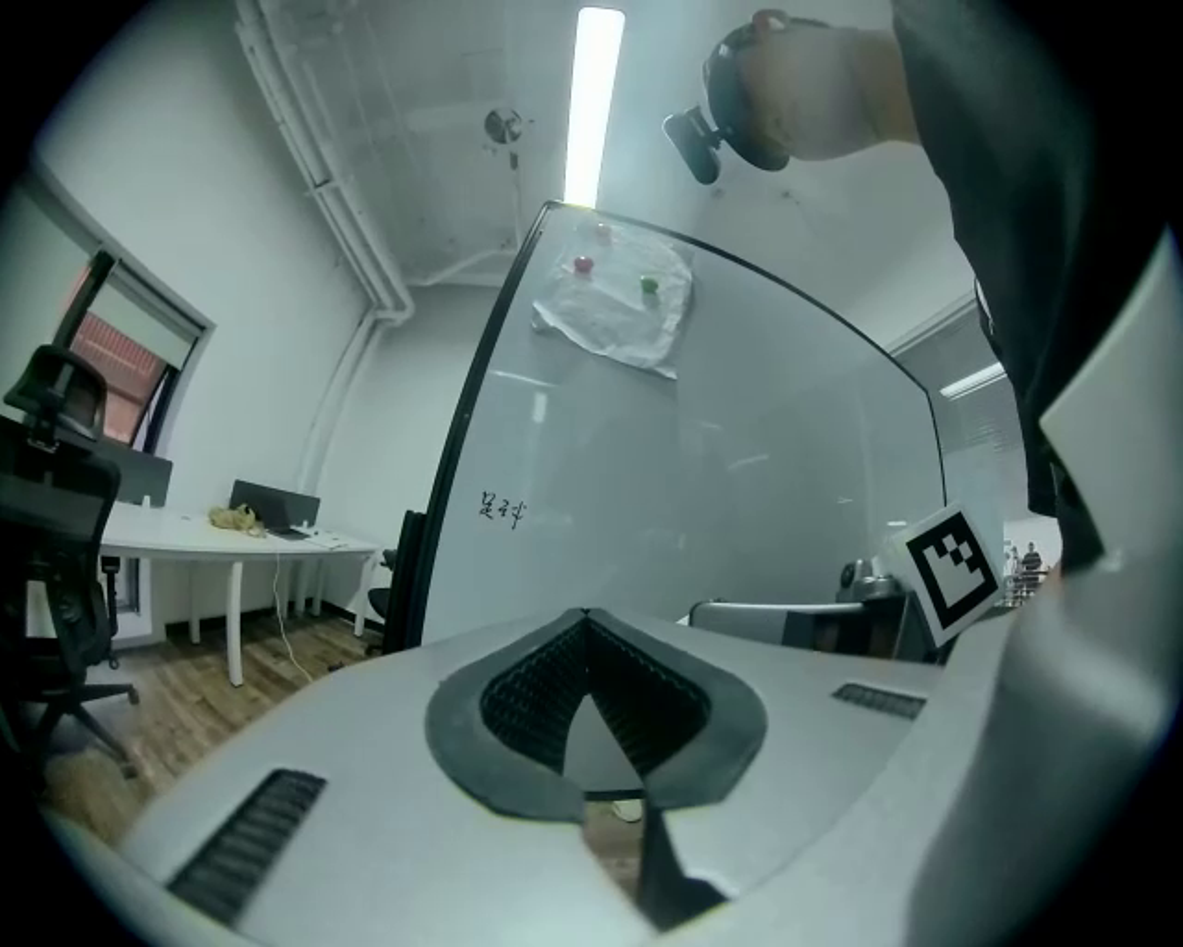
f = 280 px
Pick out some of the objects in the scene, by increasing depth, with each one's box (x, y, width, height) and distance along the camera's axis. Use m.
- large whiteboard: [421, 205, 524, 439]; 0.362 m
- white cloth: [532, 222, 161, 157]; 0.363 m

